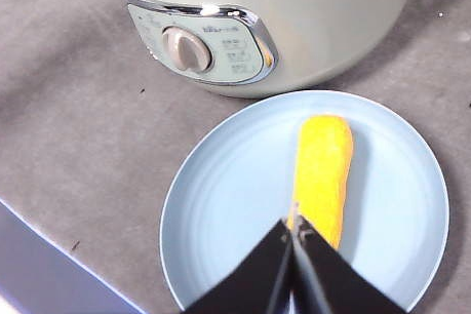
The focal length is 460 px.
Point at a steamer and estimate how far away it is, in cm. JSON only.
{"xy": [316, 9], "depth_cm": 32.2}
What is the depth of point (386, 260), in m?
0.304
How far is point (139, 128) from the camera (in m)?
0.428
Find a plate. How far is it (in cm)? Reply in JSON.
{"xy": [214, 204], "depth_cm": 35.8}
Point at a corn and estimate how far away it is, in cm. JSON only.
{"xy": [323, 173], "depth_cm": 32.3}
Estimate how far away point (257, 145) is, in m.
0.379
